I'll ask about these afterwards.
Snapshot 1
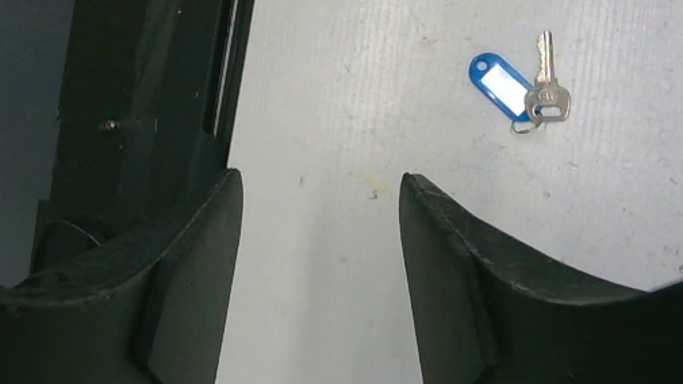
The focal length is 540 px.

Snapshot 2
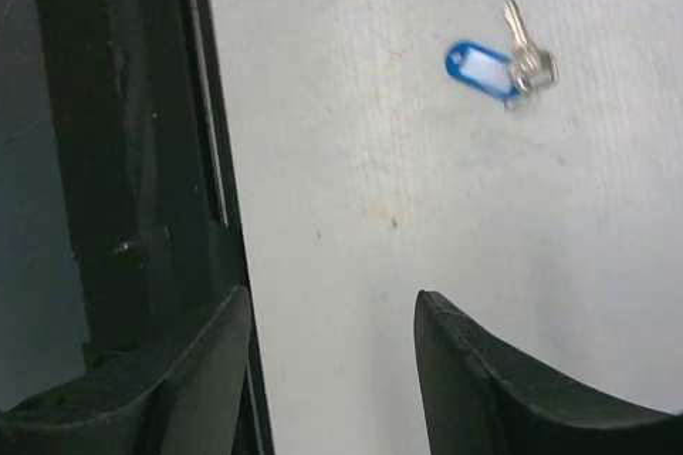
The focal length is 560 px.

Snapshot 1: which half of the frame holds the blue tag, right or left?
right

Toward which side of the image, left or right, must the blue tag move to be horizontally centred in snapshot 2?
left

